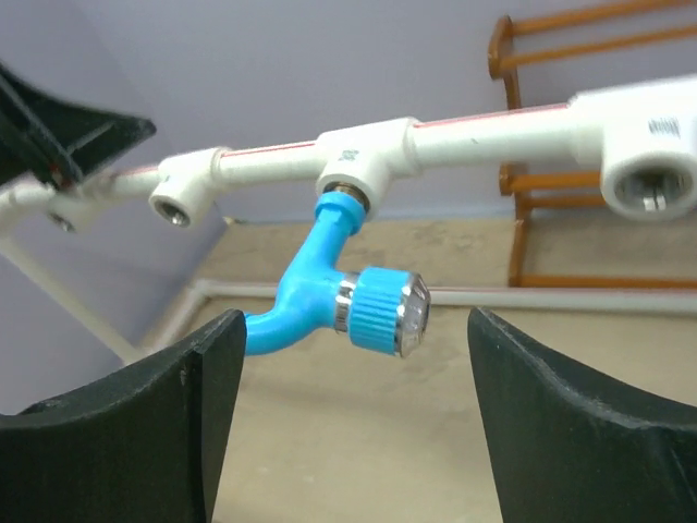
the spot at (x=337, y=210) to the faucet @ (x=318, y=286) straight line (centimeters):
5.1
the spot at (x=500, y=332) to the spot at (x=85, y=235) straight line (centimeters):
88.5
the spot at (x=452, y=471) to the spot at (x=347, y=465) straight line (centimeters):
12.6
